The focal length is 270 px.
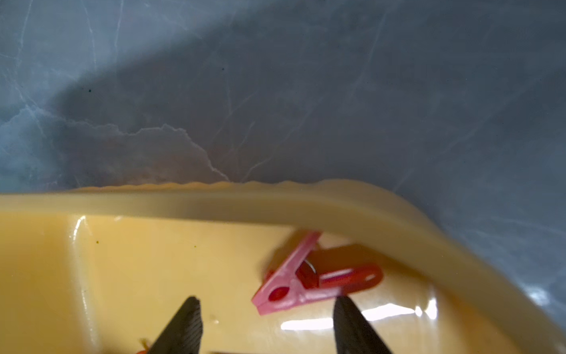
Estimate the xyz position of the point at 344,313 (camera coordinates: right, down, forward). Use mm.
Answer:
(18, 37, 84)

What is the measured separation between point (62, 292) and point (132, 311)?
5.3 centimetres

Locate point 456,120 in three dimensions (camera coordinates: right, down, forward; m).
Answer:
(0.060, -0.019, 0.099)

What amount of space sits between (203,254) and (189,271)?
0.58 inches

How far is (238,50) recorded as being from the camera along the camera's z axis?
0.118 metres

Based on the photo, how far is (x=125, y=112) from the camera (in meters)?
0.147

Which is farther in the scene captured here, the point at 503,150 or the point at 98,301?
the point at 98,301

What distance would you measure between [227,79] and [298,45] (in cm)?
3.6

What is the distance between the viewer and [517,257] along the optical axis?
102 mm

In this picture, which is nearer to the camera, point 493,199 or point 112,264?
point 493,199

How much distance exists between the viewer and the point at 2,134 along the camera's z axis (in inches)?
7.58

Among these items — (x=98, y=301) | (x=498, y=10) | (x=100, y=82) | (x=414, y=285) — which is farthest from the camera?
(x=98, y=301)

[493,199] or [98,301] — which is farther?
[98,301]

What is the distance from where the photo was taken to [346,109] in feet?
0.358

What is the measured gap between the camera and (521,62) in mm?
90

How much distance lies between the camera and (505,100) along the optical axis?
93 millimetres

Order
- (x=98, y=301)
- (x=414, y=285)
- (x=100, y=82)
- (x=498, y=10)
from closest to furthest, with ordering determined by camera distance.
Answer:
(x=498, y=10), (x=414, y=285), (x=100, y=82), (x=98, y=301)

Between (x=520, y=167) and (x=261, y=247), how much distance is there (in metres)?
0.100

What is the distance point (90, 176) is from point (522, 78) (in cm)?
21.9

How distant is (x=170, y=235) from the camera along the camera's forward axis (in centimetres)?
14.7

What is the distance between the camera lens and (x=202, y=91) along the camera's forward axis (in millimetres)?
128

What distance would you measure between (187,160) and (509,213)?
135 millimetres

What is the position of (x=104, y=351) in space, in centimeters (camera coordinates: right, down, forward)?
(-12.8, 11.5, 18.7)
